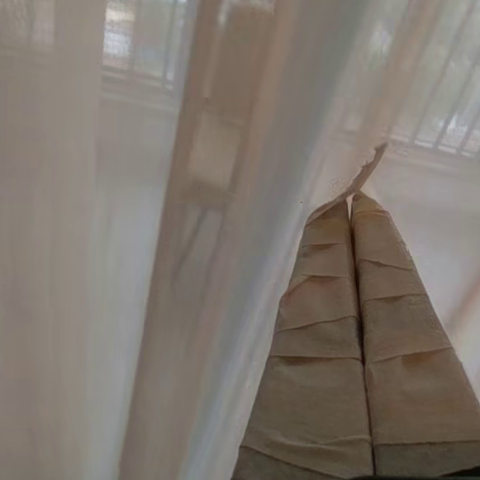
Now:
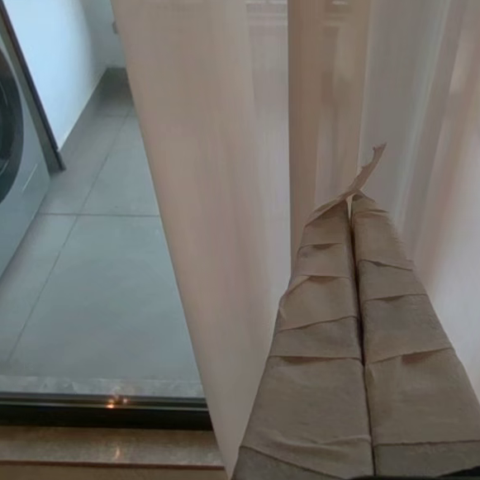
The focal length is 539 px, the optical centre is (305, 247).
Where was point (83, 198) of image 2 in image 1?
out of view
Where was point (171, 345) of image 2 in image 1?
out of view
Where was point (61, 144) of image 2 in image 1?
out of view
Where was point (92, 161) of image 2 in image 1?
out of view
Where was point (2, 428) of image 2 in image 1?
out of view
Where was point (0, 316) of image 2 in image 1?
out of view
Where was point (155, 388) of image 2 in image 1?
out of view
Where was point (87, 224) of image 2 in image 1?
out of view
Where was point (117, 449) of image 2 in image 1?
out of view
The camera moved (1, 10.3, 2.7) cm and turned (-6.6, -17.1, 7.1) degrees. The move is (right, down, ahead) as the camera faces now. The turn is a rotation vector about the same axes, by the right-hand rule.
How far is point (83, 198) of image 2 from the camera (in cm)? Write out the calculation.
In image 1: out of view, so can't triangulate
Depth ≈ 163.1 cm
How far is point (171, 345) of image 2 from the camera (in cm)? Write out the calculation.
In image 1: out of view, so can't triangulate
Depth ≈ 132.0 cm
